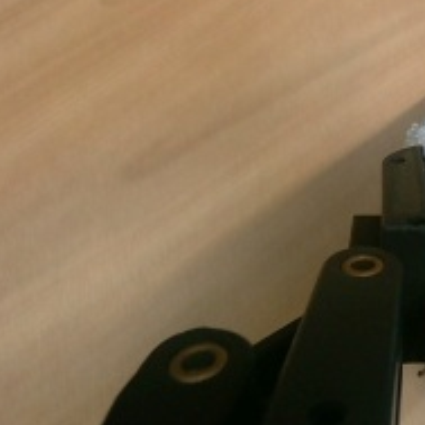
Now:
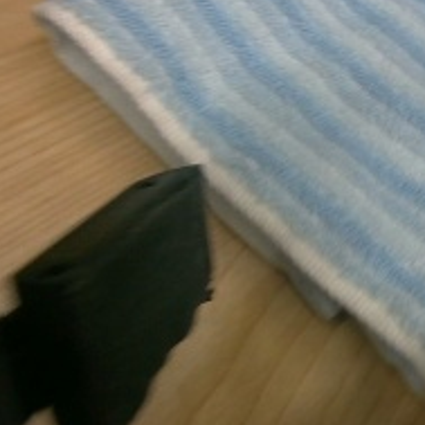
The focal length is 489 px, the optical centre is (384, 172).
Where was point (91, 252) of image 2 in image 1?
on the gripper
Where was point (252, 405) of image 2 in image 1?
out of view
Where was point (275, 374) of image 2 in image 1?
out of view
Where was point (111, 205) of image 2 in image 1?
on the gripper
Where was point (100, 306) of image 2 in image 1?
on the gripper
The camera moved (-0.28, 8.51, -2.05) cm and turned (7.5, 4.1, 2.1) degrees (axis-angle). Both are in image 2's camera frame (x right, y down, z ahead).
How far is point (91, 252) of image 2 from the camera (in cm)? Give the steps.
Same point in image 1: it moves with the camera, so can't triangulate
Depth ≈ 6.1 cm
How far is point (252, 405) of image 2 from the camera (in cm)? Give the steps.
Same point in image 1: out of view, so can't triangulate
Depth ≈ 10.9 cm
